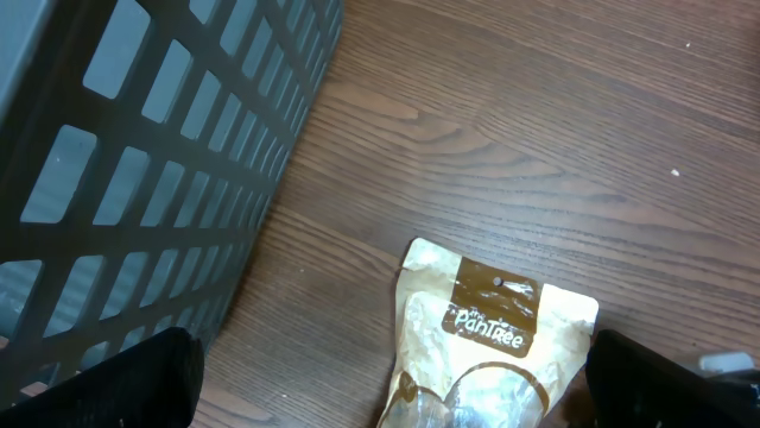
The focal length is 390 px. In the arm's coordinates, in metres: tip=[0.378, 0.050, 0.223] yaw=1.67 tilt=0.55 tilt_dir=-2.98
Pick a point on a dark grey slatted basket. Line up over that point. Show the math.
Dark grey slatted basket: pixel (159, 88)
Where the gripper would land: (389, 282)
Offset right in the picture ≈ -0.072 m
Offset up in the picture ≈ 0.075 m
Picture right, in the arm's axes = (cos(yaw), sin(yaw)) = (cos(1.67), sin(1.67)) = (-0.099, 0.995)
Picture up, in the arm's axes = (-sin(yaw), cos(yaw)) = (-0.995, -0.099)
Move = offset right * picture right + offset up * picture up = -0.072 * (-0.099, 0.995) + 0.075 * (-0.995, -0.099) = (-0.067, -0.079) m
New position = tip + move = (0.378, 0.050) + (-0.067, -0.079) = (0.311, -0.029) m
Distance to move = sqrt((-0.067)^2 + (-0.079)^2) = 0.104 m
Lined up to begin with (within 0.02 m)? 0.104 >= 0.02, so no
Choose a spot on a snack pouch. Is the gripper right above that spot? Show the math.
Snack pouch: pixel (494, 328)
Where the gripper would land: (389, 282)
Offset right in the picture ≈ 0.082 m
Offset up in the picture ≈ -0.033 m
Picture right, in the arm's axes = (cos(yaw), sin(yaw)) = (cos(1.67), sin(1.67)) = (-0.099, 0.995)
Picture up, in the arm's axes = (-sin(yaw), cos(yaw)) = (-0.995, -0.099)
Move = offset right * picture right + offset up * picture up = 0.082 * (-0.099, 0.995) + (-0.033) * (-0.995, -0.099) = (0.025, 0.085) m
New position = tip + move = (0.378, 0.050) + (0.025, 0.085) = (0.403, 0.135) m
Distance to move = sqrt(0.025^2 + 0.085^2) = 0.089 m
Lined up (within 0.02 m)? 0.089 >= 0.02, so no
